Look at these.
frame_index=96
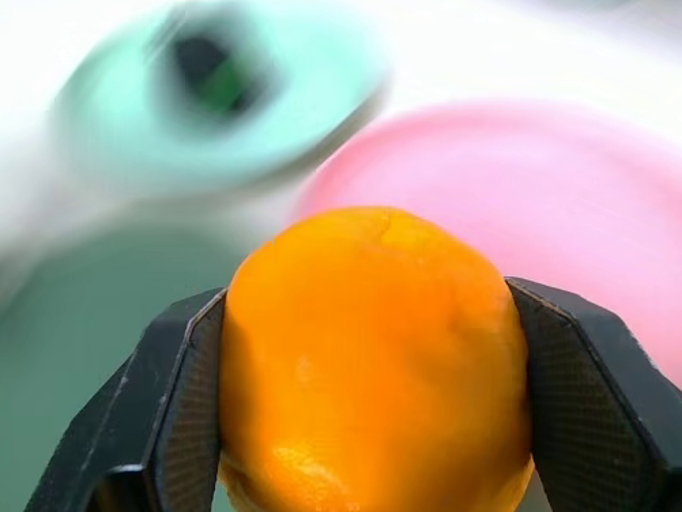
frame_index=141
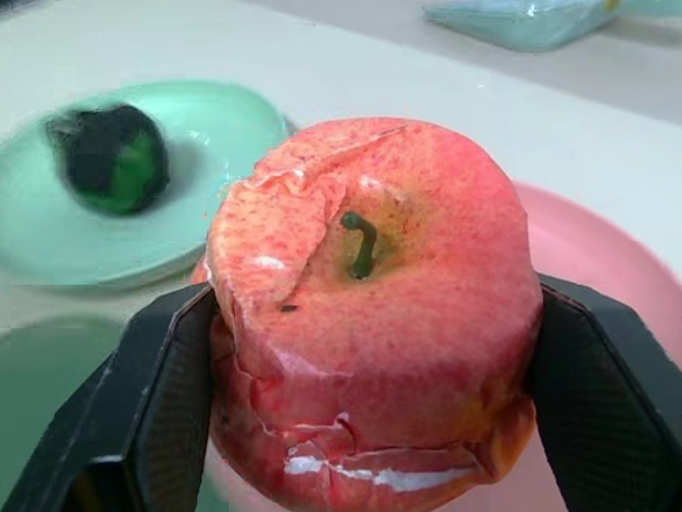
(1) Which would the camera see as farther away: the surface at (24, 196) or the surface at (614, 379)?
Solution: Between the surface at (24, 196) and the surface at (614, 379), the more distant from the lens is the surface at (24, 196).
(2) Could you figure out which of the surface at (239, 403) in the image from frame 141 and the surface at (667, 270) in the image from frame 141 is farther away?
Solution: Between the surface at (239, 403) in the image from frame 141 and the surface at (667, 270) in the image from frame 141, the one lying at greater depth is the surface at (667, 270) in the image from frame 141.
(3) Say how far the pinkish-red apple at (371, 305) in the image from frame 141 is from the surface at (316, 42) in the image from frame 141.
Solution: Measured in 3D, the distance from the pinkish-red apple at (371, 305) in the image from frame 141 to the surface at (316, 42) in the image from frame 141 is 445 mm.
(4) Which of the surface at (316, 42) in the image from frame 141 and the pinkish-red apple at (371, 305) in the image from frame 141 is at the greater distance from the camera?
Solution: For the surface at (316, 42) in the image from frame 141 versus the pinkish-red apple at (371, 305) in the image from frame 141, the deeper object is the surface at (316, 42) in the image from frame 141.
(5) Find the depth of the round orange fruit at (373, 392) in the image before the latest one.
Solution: The round orange fruit at (373, 392) in the image before the latest one appears at a camera distance of 75 mm.
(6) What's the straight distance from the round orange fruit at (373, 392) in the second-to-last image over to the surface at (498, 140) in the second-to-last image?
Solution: A string stretched from the round orange fruit at (373, 392) in the second-to-last image to the surface at (498, 140) in the second-to-last image would measure 245 mm.
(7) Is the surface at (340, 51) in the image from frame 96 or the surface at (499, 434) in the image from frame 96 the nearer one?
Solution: Looking at the surface at (340, 51) in the image from frame 96 and the surface at (499, 434) in the image from frame 96, what sits nearer the lens is the surface at (499, 434) in the image from frame 96.
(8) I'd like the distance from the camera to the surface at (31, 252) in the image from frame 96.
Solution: The surface at (31, 252) in the image from frame 96 lies at roughly 276 mm from the camera.
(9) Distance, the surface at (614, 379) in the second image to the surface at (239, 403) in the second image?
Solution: The 3D distance between the surface at (614, 379) in the second image and the surface at (239, 403) in the second image comes to 51 mm.
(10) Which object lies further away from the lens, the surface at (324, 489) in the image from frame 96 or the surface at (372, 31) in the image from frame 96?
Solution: Of the two, the surface at (324, 489) in the image from frame 96 and the surface at (372, 31) in the image from frame 96, the farther is the surface at (372, 31) in the image from frame 96.
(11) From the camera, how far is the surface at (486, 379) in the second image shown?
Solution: The camera sees the surface at (486, 379) in the second image shown at a depth of 75 mm.
